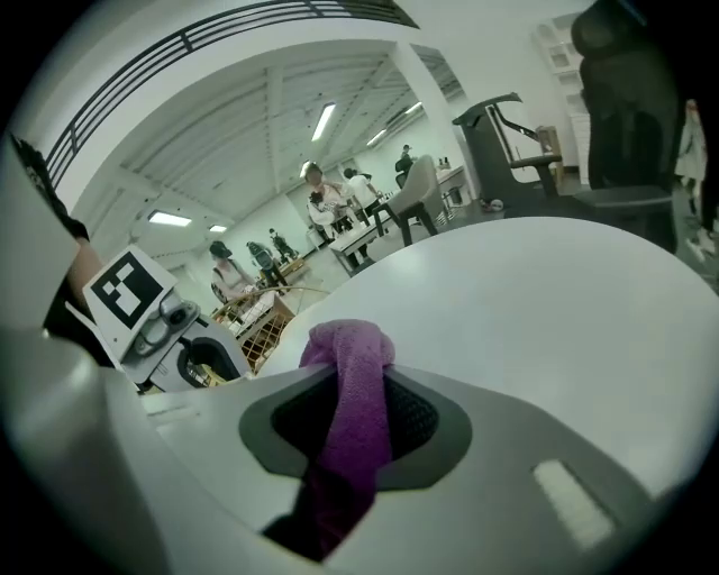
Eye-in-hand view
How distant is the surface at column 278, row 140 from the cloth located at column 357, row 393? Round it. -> 393 cm.
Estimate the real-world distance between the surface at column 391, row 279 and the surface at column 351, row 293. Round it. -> 7 cm.
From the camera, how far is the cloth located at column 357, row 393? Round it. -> 8 cm.
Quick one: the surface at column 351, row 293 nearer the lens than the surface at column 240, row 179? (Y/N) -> Y.
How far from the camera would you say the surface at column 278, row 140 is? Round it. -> 246 cm.
